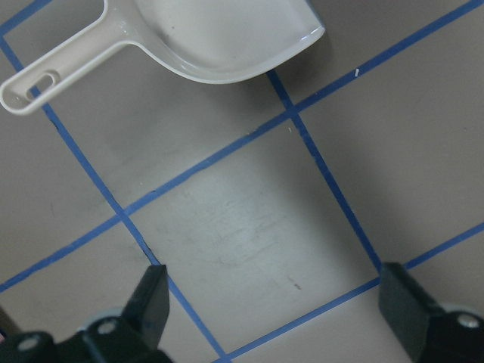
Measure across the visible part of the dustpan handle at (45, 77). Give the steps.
Actual size ≈ 12.8 cm
Opposite edges: (5, 107), (122, 22)
Size in the image = √((122 − 5)² + (107 − 22)²) = 145 px
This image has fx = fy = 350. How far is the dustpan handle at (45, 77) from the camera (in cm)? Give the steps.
Distance = focal length × actual size ÷ size in the image = 350 × 12.8 ÷ 145 = 30.9 cm
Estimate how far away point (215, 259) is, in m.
0.44
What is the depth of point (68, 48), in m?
0.31
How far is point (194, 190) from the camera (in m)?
0.42
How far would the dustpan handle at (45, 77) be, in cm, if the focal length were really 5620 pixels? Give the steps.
Distance = focal length × actual size ÷ size in the image = 5620 × 12.8 ÷ 145 = 496.1 cm
